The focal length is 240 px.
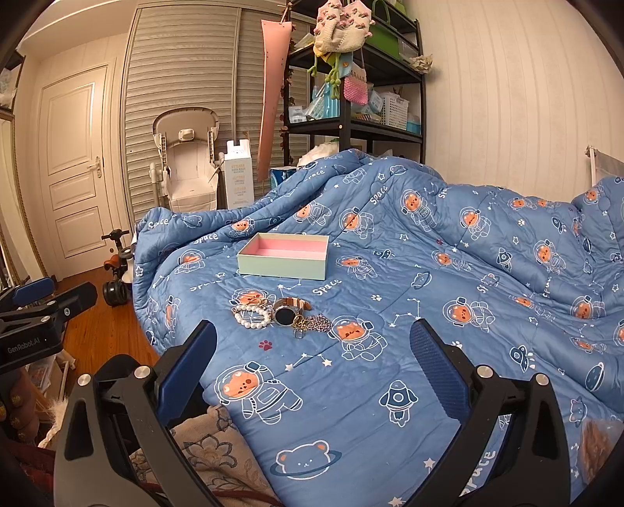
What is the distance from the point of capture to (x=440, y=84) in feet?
3.671

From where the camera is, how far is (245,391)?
0.842 ft

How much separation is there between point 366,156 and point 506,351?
3.219 ft

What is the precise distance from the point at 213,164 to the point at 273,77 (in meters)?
0.766

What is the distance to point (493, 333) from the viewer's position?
0.321 meters

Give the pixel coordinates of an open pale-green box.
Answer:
(283, 265)

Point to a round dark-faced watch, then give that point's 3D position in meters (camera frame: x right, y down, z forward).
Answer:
(286, 312), at (-0.042, 0.101, 0.390)

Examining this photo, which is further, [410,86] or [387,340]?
[410,86]

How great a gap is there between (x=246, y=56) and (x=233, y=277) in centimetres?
192.3

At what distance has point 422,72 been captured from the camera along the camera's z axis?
109.9 centimetres

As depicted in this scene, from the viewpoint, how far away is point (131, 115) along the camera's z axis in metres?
1.110

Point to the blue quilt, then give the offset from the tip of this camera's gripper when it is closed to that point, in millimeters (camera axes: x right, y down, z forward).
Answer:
(429, 273), offset (268, 13, 371)

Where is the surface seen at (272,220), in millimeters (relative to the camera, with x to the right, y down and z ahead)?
(-121, -96, 736)

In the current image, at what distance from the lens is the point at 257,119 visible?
1750 millimetres

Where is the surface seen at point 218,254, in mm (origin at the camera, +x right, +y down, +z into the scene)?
(-250, 9, 614)

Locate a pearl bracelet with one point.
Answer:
[251, 315]

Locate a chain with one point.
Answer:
(314,323)

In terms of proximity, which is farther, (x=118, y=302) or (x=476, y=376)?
(x=118, y=302)

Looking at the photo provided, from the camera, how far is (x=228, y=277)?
52.5cm

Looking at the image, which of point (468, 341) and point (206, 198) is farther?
point (206, 198)

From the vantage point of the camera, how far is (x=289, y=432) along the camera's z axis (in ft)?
0.677

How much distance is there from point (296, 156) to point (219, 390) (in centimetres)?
214.9
